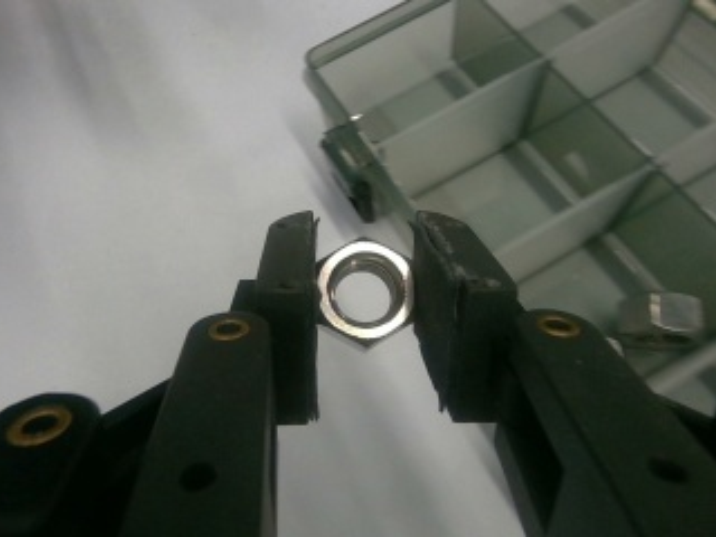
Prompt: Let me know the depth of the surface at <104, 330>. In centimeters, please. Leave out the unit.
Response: 18.1

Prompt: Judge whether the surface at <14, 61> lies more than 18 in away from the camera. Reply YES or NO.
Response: NO.

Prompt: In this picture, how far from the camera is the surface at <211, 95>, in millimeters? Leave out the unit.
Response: 222

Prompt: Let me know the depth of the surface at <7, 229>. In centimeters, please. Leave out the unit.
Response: 20.5

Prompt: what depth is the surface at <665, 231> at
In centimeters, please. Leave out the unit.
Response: 14.9

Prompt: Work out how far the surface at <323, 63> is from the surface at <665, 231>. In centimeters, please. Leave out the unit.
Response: 12.3

